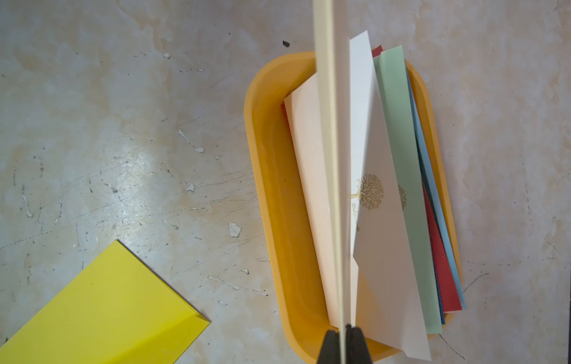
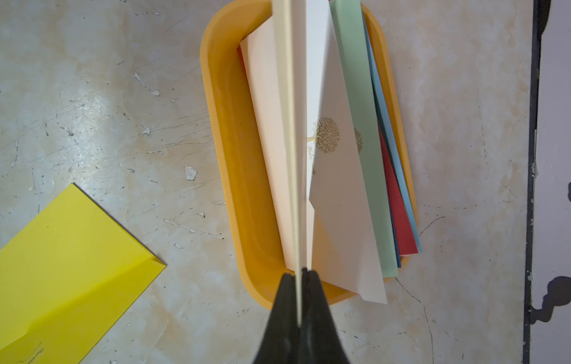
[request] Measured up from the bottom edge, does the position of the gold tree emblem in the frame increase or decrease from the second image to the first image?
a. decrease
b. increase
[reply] a
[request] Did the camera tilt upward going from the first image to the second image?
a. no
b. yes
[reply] a
